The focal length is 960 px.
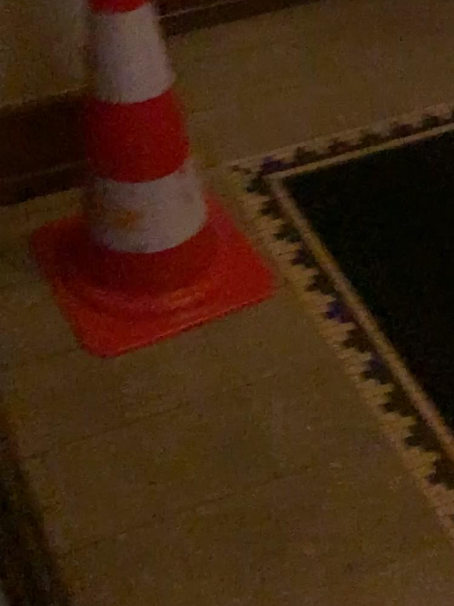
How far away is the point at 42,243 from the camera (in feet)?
6.51

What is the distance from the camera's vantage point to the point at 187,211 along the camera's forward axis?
1785 millimetres

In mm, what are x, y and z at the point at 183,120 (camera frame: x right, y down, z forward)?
(-102, -422, 2228)

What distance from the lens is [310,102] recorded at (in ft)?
7.55

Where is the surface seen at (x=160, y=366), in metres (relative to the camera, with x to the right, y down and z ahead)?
(-0.12, 0.12, 1.76)

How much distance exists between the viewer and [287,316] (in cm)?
184

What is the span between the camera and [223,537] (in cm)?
152

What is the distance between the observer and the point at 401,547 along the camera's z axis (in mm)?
1498

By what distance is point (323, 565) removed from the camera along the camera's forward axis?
1479mm

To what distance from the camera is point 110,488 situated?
5.20 ft

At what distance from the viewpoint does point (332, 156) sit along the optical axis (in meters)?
2.16

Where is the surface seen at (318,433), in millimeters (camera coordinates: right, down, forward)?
(159, 226, 1649)
